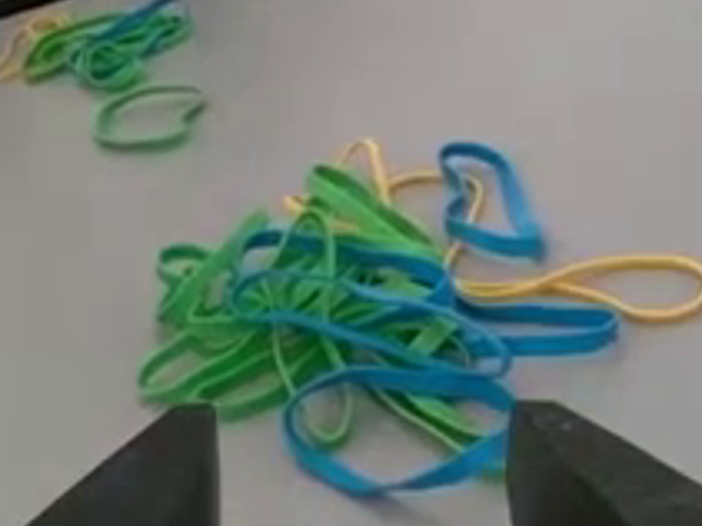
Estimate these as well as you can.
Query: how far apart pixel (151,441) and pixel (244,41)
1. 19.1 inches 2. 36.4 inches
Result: 1
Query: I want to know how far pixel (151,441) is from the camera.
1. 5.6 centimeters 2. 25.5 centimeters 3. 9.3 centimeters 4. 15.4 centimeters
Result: 3
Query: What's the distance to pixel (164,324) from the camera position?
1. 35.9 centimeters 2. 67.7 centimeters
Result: 1
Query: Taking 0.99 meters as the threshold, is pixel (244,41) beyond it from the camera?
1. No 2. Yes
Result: 1
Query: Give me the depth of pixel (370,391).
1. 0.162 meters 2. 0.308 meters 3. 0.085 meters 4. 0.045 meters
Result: 2
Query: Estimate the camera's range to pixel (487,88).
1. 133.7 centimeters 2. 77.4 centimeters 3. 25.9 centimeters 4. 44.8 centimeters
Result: 4
